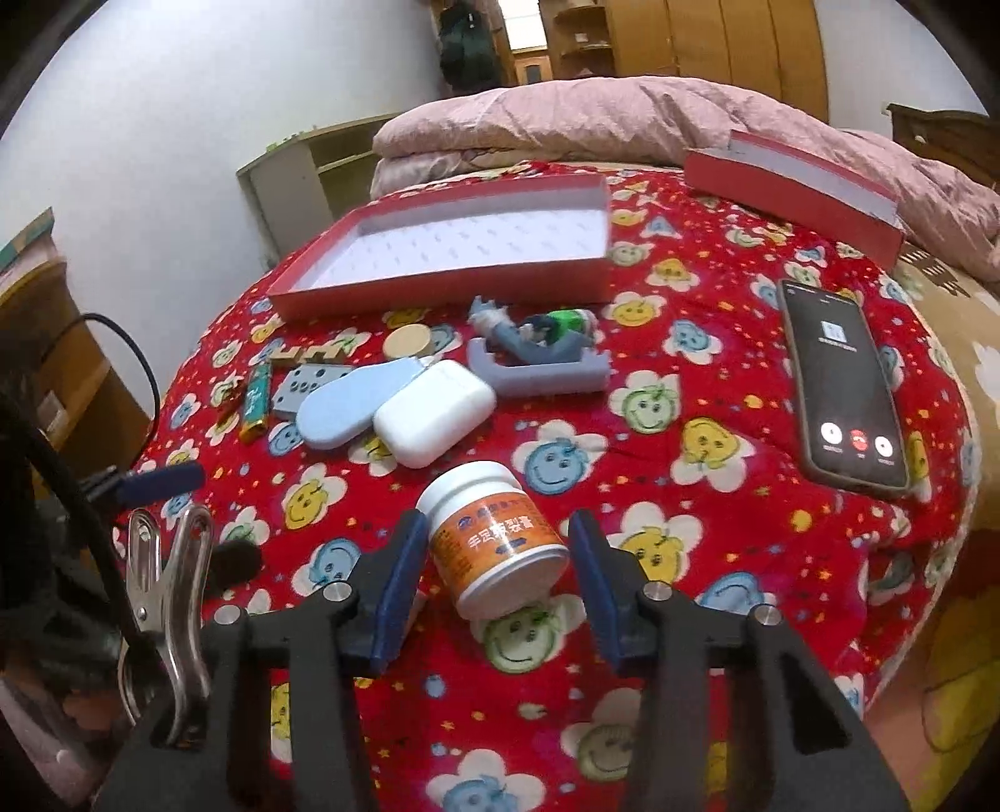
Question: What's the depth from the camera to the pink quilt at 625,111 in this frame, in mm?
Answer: Approximately 566 millimeters.

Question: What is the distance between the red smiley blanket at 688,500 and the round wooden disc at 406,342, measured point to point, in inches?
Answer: Roughly 6.9 inches in a straight line.

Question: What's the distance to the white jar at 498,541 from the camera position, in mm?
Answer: Somewhere near 107 millimeters.

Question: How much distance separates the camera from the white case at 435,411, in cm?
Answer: The white case at 435,411 sits about 17.2 centimeters away.

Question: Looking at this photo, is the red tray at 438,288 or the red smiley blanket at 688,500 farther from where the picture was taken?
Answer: I'd go with the red tray.

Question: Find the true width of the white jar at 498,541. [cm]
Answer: I'd put it at 3.7 centimeters.

